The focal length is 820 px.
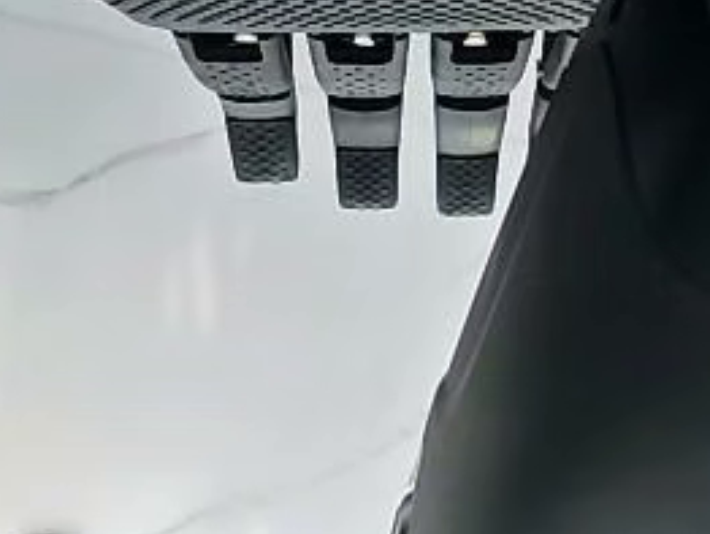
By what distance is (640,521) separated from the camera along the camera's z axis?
68mm

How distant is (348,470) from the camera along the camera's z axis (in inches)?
32.72

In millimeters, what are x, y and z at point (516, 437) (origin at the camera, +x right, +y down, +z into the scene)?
(14, 14, 70)

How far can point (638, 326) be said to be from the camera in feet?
0.195

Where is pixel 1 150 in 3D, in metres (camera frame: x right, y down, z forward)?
(-0.274, -0.093, 0.661)

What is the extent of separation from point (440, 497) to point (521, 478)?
0.015 meters

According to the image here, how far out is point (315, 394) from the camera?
787 millimetres

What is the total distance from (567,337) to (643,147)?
0.016 m

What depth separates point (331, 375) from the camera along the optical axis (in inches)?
30.65

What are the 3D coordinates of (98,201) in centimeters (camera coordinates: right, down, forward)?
(-20.6, -5.5, 68.3)

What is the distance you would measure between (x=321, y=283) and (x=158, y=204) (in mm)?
152

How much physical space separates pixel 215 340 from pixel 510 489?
0.693 meters

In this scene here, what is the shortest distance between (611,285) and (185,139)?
0.625 metres

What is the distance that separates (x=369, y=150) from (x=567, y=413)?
120 millimetres

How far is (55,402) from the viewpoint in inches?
30.32

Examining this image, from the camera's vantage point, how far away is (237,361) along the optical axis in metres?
0.764

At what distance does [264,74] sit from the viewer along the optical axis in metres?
0.147

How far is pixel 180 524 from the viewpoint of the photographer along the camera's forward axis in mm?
844

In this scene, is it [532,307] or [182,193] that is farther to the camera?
[182,193]

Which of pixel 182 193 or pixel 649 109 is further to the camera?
pixel 182 193
